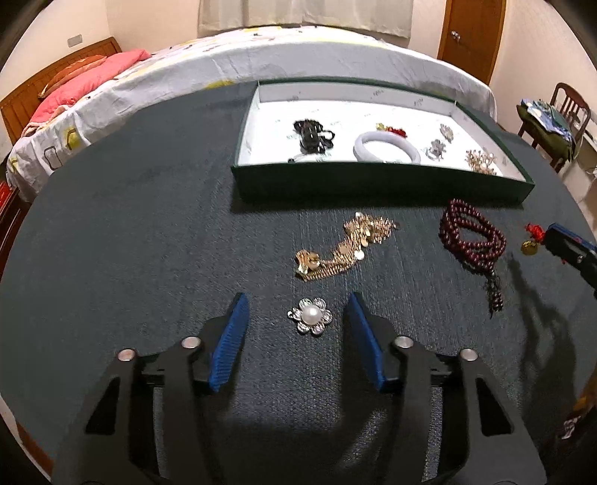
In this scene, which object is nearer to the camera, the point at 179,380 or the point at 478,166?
the point at 179,380

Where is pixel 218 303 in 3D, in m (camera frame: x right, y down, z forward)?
(-0.047, 0.037, 0.127)

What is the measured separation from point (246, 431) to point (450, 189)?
0.228m

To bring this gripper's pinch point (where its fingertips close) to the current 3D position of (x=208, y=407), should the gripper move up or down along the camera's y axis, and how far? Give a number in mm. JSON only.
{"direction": "down", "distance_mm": 54}

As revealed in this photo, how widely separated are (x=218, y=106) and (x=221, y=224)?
0.795 feet

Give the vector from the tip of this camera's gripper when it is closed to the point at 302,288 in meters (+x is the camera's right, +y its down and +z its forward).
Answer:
(0.002, -0.007, 0.002)

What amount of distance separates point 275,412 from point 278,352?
0.034 meters

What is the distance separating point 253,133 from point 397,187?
0.513 ft

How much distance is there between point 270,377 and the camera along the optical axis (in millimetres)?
104

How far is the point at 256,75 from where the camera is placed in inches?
16.77

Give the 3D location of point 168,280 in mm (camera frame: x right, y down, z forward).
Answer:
(-86, 26, 134)

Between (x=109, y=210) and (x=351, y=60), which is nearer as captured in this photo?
(x=109, y=210)

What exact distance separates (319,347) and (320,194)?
0.352 ft

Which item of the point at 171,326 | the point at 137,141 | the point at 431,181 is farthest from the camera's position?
the point at 137,141

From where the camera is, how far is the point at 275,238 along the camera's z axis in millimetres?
153

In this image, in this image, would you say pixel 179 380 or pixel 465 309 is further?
pixel 465 309

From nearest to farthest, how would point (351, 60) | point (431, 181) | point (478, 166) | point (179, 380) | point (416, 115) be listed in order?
point (179, 380) < point (431, 181) < point (478, 166) < point (416, 115) < point (351, 60)

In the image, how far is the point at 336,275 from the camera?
0.137 metres

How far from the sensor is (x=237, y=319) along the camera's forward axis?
9.9cm

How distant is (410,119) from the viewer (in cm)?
26.4

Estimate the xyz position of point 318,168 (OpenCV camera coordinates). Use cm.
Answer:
(1.3, -4.8, 14.7)

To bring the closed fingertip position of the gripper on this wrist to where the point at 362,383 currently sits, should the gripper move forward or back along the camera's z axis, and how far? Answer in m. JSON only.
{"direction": "back", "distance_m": 0.029}

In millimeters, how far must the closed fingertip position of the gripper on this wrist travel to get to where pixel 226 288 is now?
44

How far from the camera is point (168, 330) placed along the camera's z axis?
0.115 metres

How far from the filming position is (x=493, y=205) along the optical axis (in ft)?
0.579

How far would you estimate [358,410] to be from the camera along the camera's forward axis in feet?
0.303

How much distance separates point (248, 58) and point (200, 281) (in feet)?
1.720
